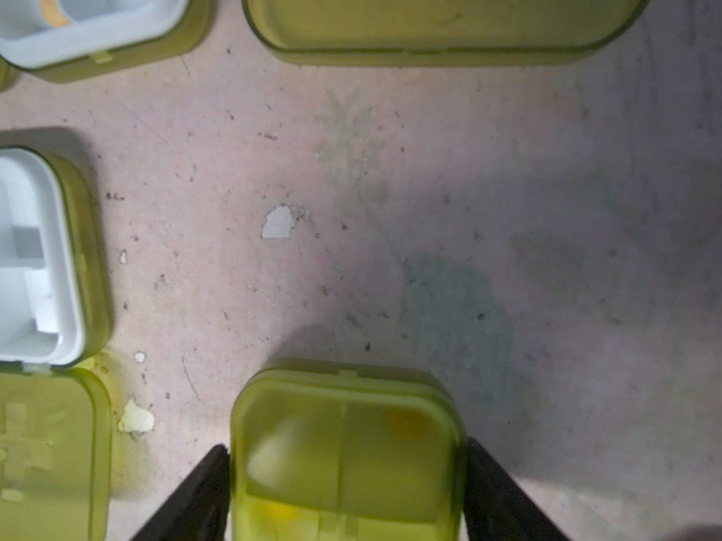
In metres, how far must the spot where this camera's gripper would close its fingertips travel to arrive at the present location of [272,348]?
0.038

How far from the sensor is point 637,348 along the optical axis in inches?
3.86

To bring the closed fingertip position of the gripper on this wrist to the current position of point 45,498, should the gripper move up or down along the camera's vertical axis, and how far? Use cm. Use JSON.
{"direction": "down", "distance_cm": 3.5}

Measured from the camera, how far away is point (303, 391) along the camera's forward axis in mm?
84

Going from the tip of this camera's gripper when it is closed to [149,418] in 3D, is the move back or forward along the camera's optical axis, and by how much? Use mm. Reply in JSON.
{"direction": "forward", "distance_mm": 19}

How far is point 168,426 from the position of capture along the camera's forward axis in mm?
112

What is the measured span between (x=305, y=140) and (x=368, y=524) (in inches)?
4.23

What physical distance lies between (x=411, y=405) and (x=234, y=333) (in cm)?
6.5

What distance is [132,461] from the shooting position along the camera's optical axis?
11.5cm

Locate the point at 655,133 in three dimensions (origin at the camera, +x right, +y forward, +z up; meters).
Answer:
(0.079, 0.090, 0.035)

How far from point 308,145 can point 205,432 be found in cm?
10.6

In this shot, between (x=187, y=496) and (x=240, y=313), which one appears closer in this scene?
(x=187, y=496)

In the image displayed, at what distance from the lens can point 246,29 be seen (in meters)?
0.092

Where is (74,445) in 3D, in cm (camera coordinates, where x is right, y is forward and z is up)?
(-11.4, 10.9, -6.5)

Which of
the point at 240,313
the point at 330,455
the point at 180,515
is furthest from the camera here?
the point at 240,313

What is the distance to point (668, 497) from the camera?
10.3 cm

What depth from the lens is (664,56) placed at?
8.8cm

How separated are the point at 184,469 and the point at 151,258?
7.9 centimetres

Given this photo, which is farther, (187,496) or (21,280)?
(21,280)

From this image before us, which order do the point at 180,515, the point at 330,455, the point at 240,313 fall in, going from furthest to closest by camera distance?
the point at 240,313, the point at 330,455, the point at 180,515

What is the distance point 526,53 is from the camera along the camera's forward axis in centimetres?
8.9

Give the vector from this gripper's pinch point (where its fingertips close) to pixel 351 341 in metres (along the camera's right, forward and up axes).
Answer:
(0.004, 0.010, 0.030)

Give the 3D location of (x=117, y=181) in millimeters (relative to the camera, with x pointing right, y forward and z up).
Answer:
(-87, 101, 30)

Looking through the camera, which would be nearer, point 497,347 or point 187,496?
point 187,496

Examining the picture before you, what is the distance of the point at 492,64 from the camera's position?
0.090 meters

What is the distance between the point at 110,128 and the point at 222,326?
75mm

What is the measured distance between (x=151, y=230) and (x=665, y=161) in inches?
6.23
